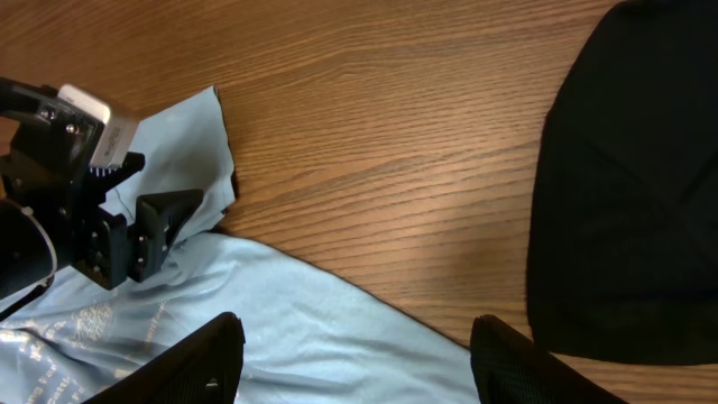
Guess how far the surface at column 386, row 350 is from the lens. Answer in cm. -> 30.8 cm
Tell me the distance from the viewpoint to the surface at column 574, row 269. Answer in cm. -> 26.8 cm
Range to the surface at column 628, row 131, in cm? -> 26.0 cm
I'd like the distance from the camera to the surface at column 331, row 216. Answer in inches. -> 12.8 in
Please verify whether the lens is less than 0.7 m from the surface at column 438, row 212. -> Yes
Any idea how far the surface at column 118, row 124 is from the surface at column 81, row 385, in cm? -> 35.4 cm
